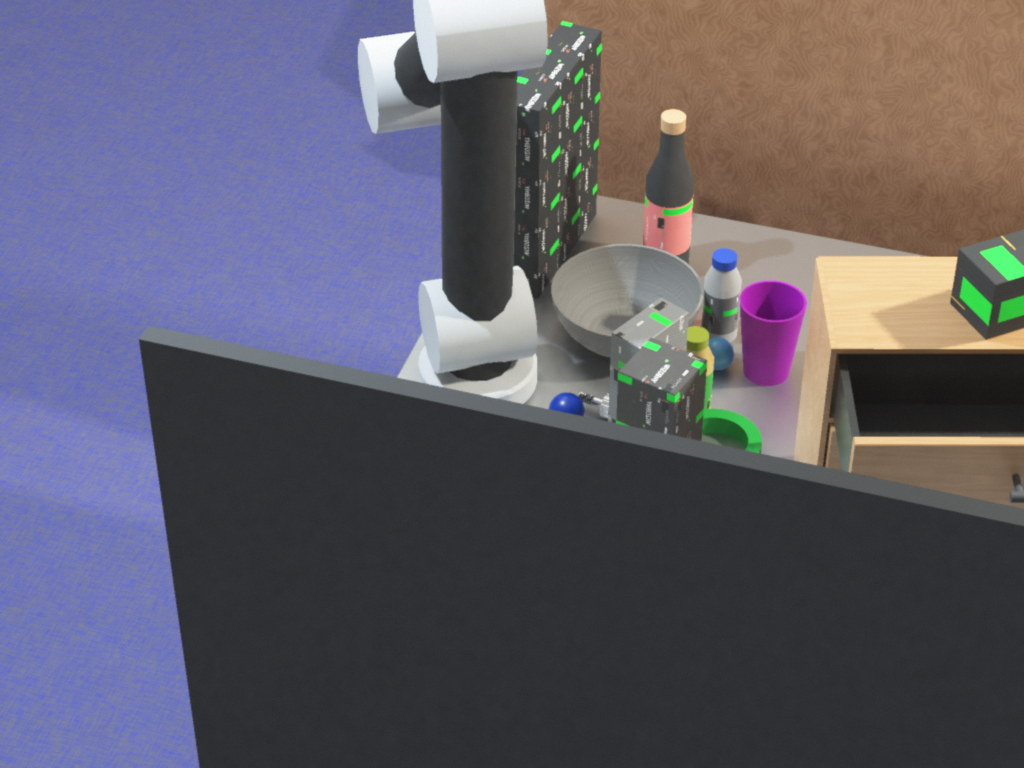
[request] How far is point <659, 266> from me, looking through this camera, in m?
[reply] 2.76 m
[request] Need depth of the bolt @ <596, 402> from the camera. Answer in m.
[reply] 2.62 m
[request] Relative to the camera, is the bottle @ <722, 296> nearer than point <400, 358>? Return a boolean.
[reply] true
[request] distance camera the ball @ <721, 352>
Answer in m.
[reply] 2.67 m
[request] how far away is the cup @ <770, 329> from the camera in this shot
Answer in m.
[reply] 2.60 m
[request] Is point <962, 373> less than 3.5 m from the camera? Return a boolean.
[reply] true
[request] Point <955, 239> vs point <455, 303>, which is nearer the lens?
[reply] point <455, 303>
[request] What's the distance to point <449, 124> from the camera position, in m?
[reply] 2.38 m
